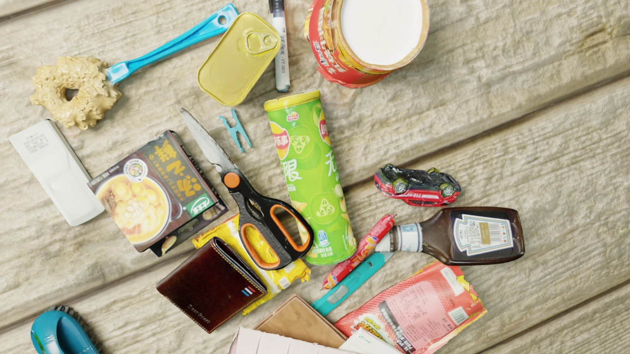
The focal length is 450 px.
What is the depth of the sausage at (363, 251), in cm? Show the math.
Edge pixels: (395, 214), (324, 289)
Actual span across the view ≈ 13.8 cm
Span in pixels = √((395 − 324)² + (289 − 214)²) = 103 px
Distance from the camera = focal length × actual span ÷ span in pixels = 450 × 13.8 ÷ 103 = 60.3 cm
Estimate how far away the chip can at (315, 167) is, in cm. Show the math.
Edge pixels: (290, 95), (331, 264)
Actual span across the view ≈ 22.0 cm
Span in pixels = √((331 − 290)² + (264 − 95)²) = 174 px
Distance from the camera = focal length × actual span ÷ span in pixels = 450 × 22.0 ÷ 174 = 56.9 cm
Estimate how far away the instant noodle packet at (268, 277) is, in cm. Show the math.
Edge pixels: (226, 219), (278, 294)
Actual span across the view ≈ 11.8 cm
Span in pixels = √((278 − 226)² + (294 − 219)²) = 91 px
Distance from the camera = focal length × actual span ÷ span in pixels = 450 × 11.8 ÷ 91 = 58.4 cm
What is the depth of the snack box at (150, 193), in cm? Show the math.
Edge pixels: (126, 156), (185, 240)
Actual span across the view ≈ 12.5 cm
Span in pixels = √((185 − 126)² + (240 − 156)²) = 103 px
Distance from the camera = focal length × actual span ÷ span in pixels = 450 × 12.5 ÷ 103 = 54.6 cm
